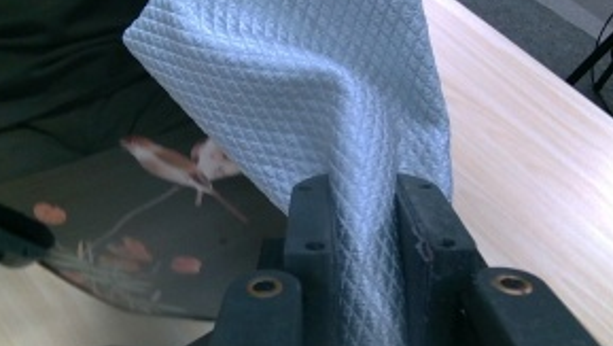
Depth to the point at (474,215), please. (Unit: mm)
From where the picture was taken, the point at (474,215) is about 364 mm away.
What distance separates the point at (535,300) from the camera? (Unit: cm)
The point at (535,300) appears at a camera distance of 6.3 cm.
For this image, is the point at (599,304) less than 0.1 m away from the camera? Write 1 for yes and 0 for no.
0
